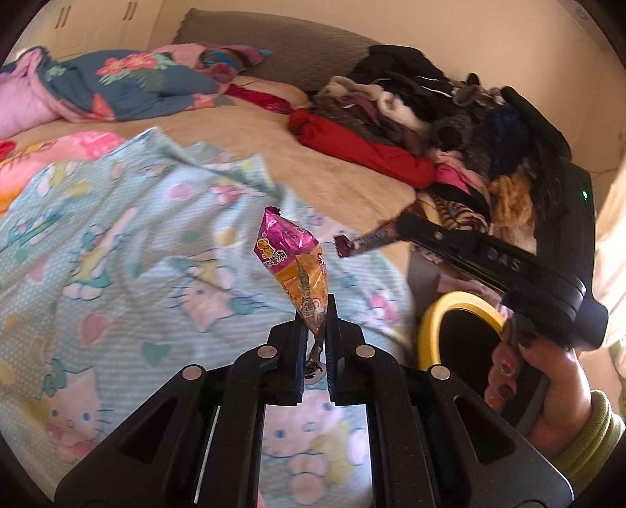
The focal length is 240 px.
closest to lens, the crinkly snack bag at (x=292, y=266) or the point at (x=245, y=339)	crinkly snack bag at (x=292, y=266)
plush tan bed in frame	Yes.
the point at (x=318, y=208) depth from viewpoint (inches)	16.8
